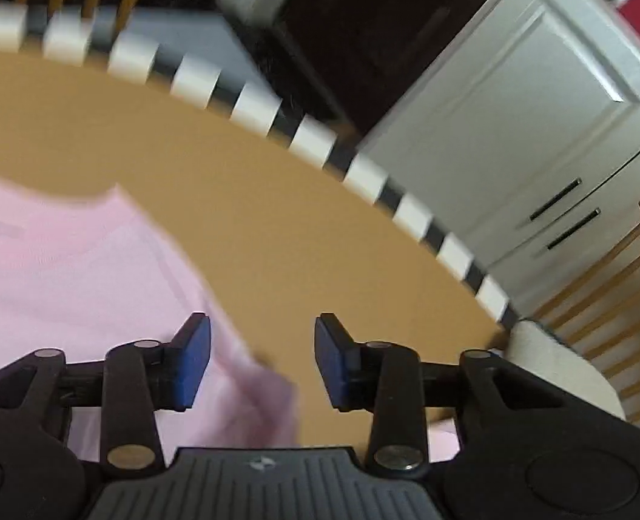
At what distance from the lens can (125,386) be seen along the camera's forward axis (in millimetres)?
75

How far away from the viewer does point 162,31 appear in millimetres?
1455

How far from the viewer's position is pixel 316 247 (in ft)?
0.830

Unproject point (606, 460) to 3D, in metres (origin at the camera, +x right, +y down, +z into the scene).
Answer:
(0.044, 0.031, 0.053)

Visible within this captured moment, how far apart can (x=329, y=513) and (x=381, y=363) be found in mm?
50

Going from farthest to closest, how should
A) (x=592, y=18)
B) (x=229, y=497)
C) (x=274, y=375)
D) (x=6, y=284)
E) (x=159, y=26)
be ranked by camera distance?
(x=159, y=26)
(x=592, y=18)
(x=274, y=375)
(x=6, y=284)
(x=229, y=497)

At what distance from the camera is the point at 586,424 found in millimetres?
62

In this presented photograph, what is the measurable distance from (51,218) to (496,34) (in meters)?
0.876

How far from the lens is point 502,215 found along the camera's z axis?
894 mm

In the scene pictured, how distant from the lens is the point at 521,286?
0.896 metres

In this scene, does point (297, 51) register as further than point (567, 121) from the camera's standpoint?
Yes

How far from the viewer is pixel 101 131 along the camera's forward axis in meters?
0.207

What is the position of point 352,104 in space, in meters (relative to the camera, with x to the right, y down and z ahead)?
(0.131, -0.581, 1.625)

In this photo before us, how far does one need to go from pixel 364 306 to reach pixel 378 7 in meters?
1.529

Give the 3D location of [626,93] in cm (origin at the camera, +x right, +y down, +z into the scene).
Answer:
(56.7, -28.0, 63.9)

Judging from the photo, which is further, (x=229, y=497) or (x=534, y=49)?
(x=534, y=49)

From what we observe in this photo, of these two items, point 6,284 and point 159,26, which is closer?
point 6,284

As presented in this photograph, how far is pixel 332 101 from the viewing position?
5.503ft

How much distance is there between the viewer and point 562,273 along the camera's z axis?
2.711 ft

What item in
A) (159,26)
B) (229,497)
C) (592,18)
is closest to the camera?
(229,497)

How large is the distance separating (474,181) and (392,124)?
0.799ft

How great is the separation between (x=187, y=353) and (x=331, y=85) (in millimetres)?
1727

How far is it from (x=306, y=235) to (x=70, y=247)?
0.422 feet
